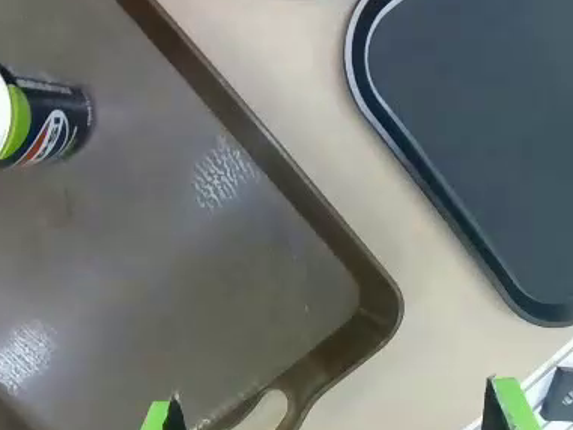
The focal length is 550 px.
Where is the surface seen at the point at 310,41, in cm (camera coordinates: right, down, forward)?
(1.4, -10.4, 31.6)

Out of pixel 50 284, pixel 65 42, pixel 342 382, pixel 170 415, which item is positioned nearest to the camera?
pixel 170 415

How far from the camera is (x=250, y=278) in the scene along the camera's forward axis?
1.106ft

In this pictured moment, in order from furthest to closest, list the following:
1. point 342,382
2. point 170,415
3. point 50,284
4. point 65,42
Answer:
point 342,382 → point 50,284 → point 65,42 → point 170,415

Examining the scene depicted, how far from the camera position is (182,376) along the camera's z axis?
347 mm

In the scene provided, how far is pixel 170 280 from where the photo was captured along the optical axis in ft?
1.099

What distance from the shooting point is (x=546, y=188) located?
13.25 inches

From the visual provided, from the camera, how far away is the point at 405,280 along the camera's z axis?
0.346 metres

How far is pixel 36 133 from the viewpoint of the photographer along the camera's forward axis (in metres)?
0.232

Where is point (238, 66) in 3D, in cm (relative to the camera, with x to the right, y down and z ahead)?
(-2.9, -8.9, 31.7)

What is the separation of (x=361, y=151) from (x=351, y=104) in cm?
2.9

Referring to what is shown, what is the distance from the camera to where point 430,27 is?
1.034 feet

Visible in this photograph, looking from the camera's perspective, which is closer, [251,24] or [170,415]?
[170,415]

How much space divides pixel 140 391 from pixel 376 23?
0.929 ft

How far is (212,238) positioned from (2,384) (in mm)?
193

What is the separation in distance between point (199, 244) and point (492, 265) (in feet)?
0.621

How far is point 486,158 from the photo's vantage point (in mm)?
331

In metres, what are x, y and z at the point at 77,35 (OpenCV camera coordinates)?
(-0.127, -0.111, 0.305)

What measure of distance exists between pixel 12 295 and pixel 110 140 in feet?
0.412

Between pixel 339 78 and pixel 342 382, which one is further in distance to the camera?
pixel 342 382

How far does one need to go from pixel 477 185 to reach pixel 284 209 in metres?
0.124

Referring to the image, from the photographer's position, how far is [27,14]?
0.987ft
